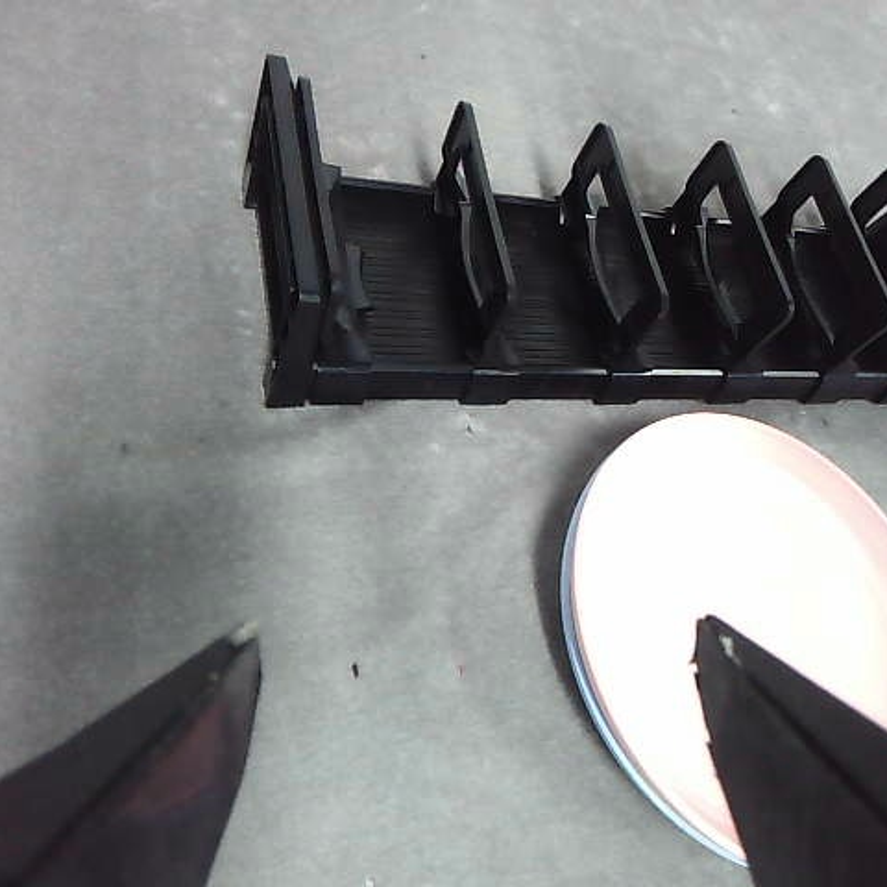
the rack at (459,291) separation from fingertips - 29.7 cm
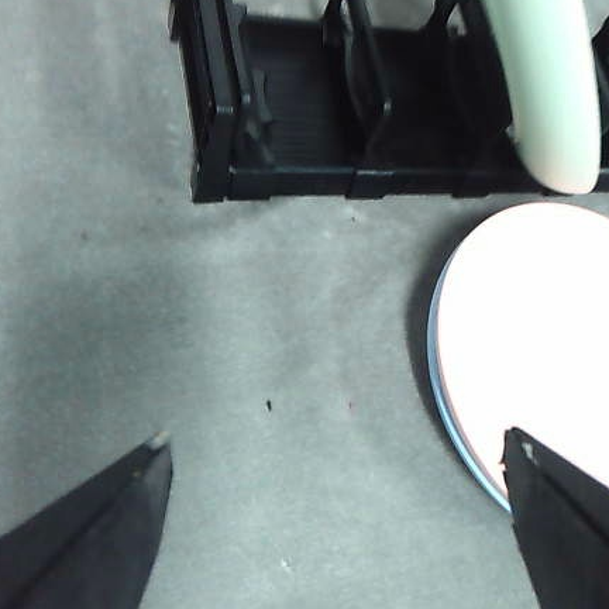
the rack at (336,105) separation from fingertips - 30.2 cm
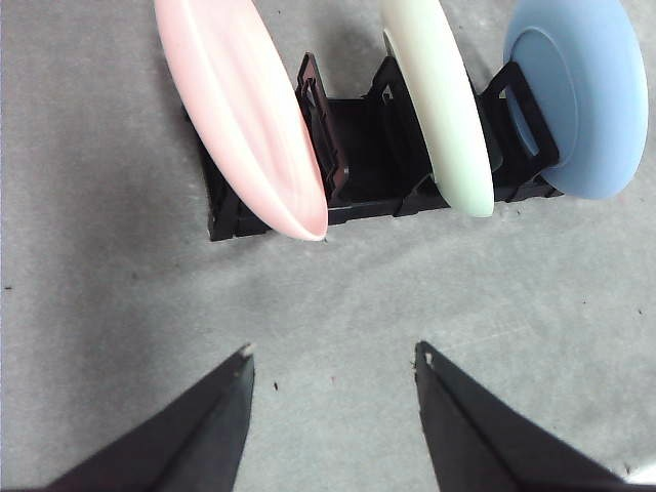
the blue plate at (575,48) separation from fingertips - 32.9 cm
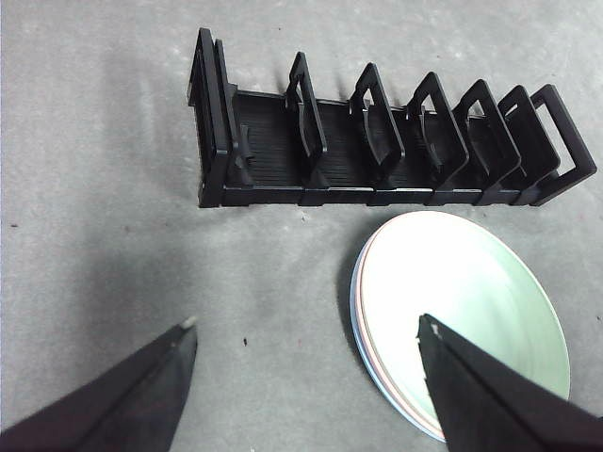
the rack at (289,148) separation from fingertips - 30.4 cm
